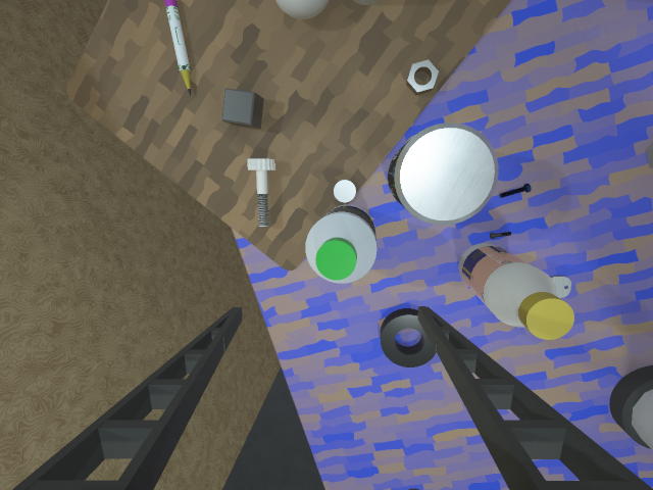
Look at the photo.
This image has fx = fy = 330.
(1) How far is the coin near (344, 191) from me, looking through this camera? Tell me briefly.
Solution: I'd estimate 35.7 centimeters.
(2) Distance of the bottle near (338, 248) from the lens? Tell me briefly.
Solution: Looks like 24.0 centimeters.
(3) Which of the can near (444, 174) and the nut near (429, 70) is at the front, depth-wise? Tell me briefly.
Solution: That's the can.
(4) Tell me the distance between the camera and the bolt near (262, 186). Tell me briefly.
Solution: 35.0 centimeters.
